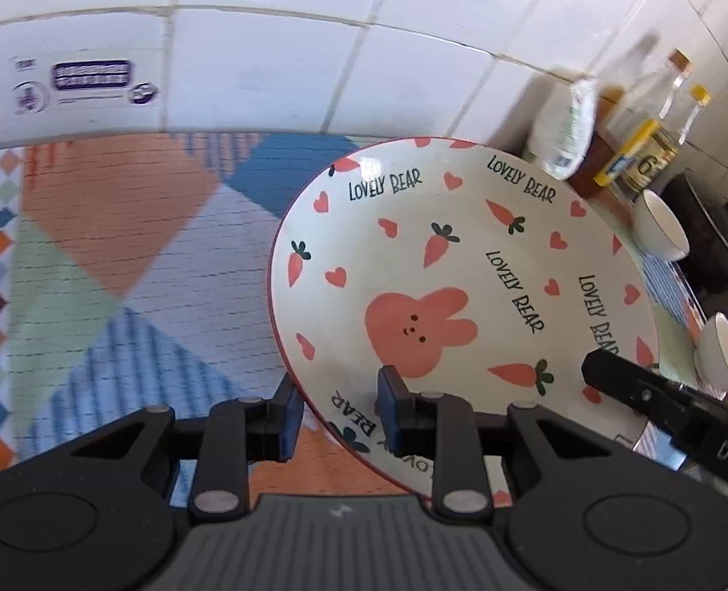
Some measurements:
**which is deeper the point at (451, 69) or the point at (88, 302)**
the point at (451, 69)

**Does the gap between the lens and the point at (77, 153) exceed 440 millimetres?**
no

**If you measured straight from the point at (88, 302) to the point at (77, 153) with a ruler, what would you get? A rough figure will do.**
125 millimetres

**Estimate the distance from the camera to the point at (669, 451). A rough figure will do.**
361 millimetres

